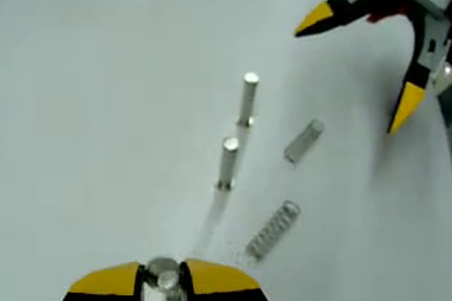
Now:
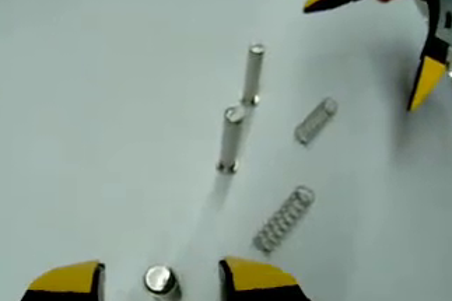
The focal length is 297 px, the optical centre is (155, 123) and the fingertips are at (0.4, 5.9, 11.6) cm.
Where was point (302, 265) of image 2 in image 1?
[289, 270]
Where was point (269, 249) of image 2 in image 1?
[260, 256]
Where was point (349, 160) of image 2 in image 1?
[332, 177]
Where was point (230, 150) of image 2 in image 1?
[227, 171]
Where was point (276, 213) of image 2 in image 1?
[267, 224]
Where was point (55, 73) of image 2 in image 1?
[65, 94]
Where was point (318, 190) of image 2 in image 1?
[303, 204]
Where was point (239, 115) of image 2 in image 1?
[236, 144]
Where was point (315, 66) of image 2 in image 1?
[305, 87]
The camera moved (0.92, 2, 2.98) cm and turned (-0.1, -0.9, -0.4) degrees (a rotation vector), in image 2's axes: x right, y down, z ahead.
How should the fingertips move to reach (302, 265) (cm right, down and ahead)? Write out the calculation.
In image 1: (289, 270)
Lens distortion: too large to triangulate
Estimated depth ≈ 15.9 cm
Right of the camera ≈ 9.6 cm
Down from the camera ≈ 9.2 cm
From the fingertips = (right, down, depth) - fingertips = (9.6, 9.2, 15.9) - (0.4, 5.9, 11.6) = (9.2, 3.3, 4.3) cm
If I closed now, would that point be between the fingertips? no
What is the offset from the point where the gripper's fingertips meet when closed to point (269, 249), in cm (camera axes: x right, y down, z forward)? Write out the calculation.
In image 1: (260, 256)
Lens distortion: too large to triangulate
Estimated depth ≈ 16.4 cm
Right of the camera ≈ 7.1 cm
Down from the camera ≈ 7.9 cm
From the fingertips = (right, down, depth) - fingertips = (7.1, 7.9, 16.4) - (0.4, 5.9, 11.6) = (6.7, 2.0, 4.8) cm
If I closed now, would that point be between the fingertips? no
